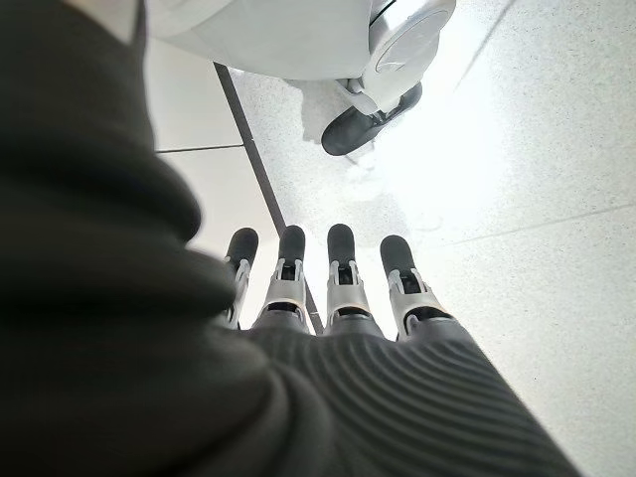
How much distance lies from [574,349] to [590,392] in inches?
3.72

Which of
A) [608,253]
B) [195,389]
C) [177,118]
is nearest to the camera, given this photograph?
[195,389]

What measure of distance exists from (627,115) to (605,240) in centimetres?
18.9

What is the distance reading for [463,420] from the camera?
0.176ft

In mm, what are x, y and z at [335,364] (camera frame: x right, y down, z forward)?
(9, 27, 63)

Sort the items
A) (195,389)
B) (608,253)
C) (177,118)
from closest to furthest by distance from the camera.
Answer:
(195,389)
(177,118)
(608,253)

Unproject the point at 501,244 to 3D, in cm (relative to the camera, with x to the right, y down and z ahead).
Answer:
(36.6, 0.9, 51.5)

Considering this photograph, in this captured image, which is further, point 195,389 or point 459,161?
point 459,161

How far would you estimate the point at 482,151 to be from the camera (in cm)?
48.1

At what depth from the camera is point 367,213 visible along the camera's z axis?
55.8 centimetres

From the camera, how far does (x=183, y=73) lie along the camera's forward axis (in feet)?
1.303

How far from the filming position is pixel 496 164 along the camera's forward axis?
0.481 m

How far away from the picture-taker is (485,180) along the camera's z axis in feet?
1.616

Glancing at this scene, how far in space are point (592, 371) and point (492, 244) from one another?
11.53 inches

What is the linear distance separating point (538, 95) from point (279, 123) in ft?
1.319

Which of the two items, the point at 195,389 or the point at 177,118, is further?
the point at 177,118

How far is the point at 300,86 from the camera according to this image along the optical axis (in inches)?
20.28

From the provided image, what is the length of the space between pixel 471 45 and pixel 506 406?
0.551 metres

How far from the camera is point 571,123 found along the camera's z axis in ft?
1.416

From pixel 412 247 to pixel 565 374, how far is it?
357 millimetres

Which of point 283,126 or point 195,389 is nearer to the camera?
point 195,389

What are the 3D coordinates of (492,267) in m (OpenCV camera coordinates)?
(0.359, 0.050, 0.528)

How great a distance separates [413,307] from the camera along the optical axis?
9.1 cm
